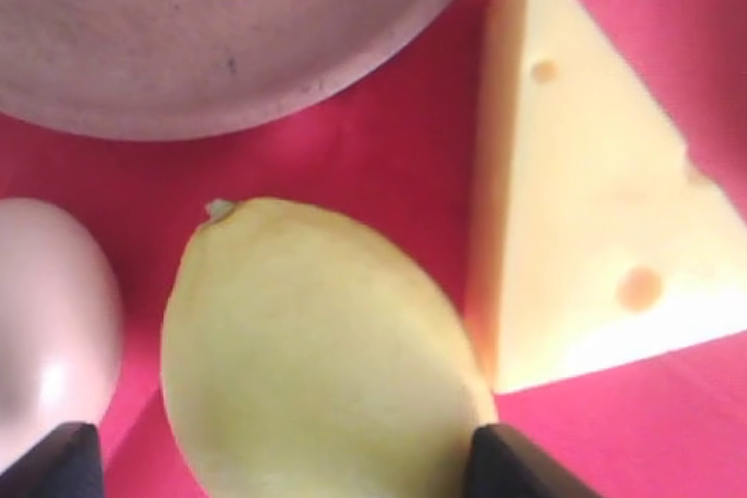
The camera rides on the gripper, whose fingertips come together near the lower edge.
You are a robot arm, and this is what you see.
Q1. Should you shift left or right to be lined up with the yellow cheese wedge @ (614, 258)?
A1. right

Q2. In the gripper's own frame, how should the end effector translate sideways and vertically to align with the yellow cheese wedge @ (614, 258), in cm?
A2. right 5.3 centimetres / up 3.2 centimetres

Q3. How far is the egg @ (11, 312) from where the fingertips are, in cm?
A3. 5.8 centimetres

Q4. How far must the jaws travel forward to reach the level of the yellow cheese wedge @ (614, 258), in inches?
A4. 0.5 inches

